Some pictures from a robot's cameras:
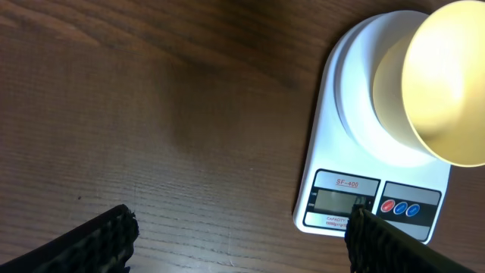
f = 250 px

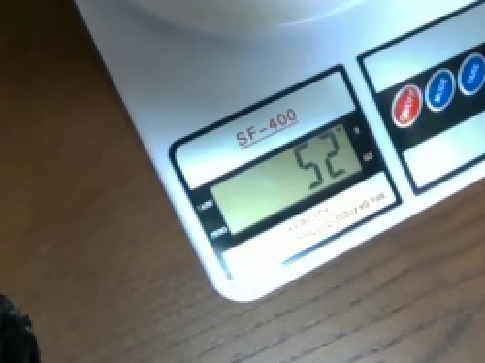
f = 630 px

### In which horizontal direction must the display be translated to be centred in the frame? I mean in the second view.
left

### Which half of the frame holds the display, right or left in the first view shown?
right

